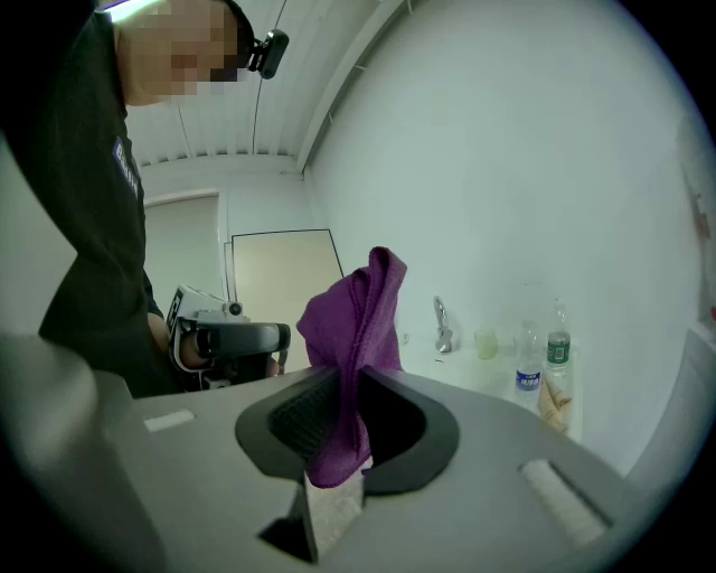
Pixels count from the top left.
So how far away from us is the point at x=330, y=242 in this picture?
157 centimeters
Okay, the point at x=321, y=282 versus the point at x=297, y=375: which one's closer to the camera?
The point at x=297, y=375
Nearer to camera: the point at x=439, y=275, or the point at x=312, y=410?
The point at x=312, y=410
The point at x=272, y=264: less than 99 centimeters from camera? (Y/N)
N
